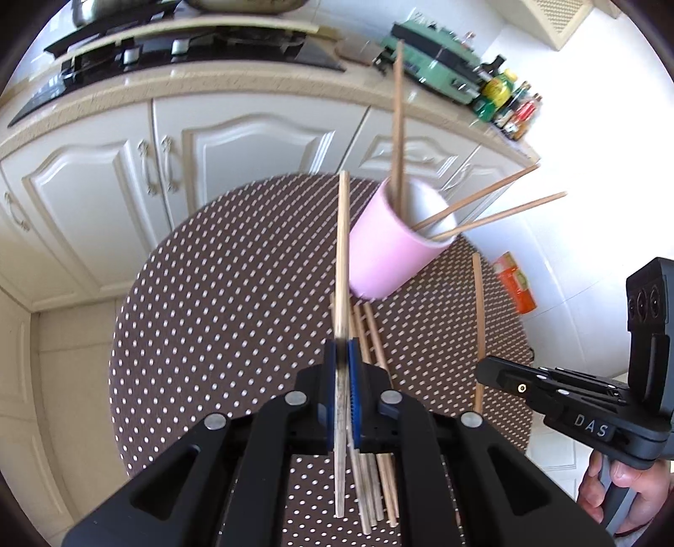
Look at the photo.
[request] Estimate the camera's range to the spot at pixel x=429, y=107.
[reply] 459 mm.
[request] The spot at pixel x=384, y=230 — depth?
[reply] 201 mm.
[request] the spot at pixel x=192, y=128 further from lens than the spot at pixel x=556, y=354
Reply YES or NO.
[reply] NO.
